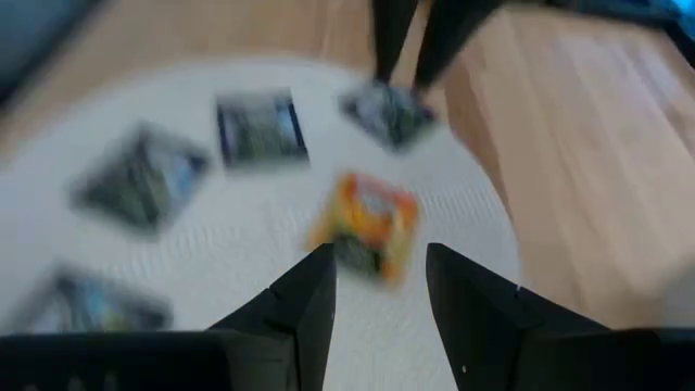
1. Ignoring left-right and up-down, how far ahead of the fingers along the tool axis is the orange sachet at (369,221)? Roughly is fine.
Approx. 0.14 meters.
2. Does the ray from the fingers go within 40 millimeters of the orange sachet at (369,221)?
no
